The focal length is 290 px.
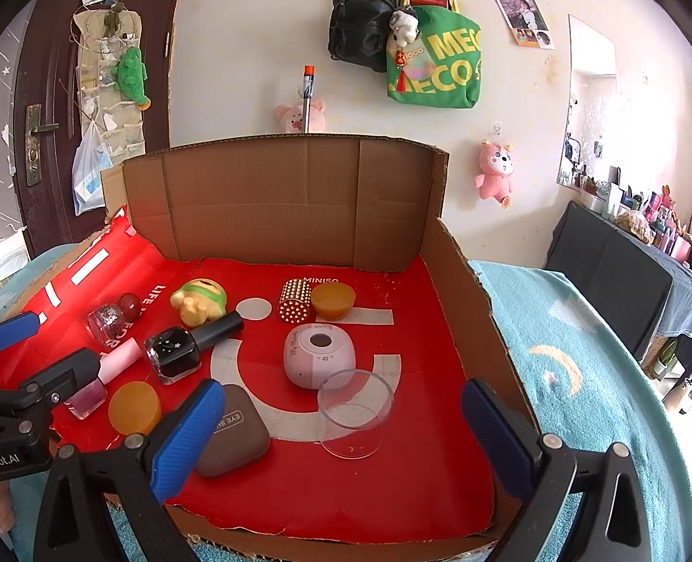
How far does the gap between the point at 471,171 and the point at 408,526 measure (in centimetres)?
114.6

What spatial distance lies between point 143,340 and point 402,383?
0.672 ft

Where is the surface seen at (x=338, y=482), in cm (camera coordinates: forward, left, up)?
(11.9, 0.3, -10.2)

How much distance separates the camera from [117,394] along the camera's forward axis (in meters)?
0.123

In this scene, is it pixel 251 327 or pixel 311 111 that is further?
pixel 311 111

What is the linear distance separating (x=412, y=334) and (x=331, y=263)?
4.78 inches

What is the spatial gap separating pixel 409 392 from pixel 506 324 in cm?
14.2

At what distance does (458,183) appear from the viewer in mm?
1025

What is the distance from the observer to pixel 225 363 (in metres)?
0.181

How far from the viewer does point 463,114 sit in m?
0.881

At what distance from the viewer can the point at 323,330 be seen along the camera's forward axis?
185 millimetres

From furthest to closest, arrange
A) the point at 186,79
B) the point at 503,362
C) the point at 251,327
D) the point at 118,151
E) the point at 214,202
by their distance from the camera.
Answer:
the point at 186,79
the point at 118,151
the point at 214,202
the point at 251,327
the point at 503,362

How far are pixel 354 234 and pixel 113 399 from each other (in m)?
0.249

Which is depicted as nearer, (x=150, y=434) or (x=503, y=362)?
(x=150, y=434)

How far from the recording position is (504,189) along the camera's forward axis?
3.062 feet

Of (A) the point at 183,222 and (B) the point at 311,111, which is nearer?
(A) the point at 183,222

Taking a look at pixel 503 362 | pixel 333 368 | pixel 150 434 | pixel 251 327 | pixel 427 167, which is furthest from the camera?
pixel 427 167

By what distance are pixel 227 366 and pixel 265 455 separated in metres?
0.072

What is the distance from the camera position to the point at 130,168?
245mm

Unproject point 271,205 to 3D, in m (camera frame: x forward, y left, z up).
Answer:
(0.271, 0.074, 0.075)

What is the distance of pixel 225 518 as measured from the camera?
92 mm

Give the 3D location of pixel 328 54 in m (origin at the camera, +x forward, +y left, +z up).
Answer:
(0.826, 0.062, 0.853)

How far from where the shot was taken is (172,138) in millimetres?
1045
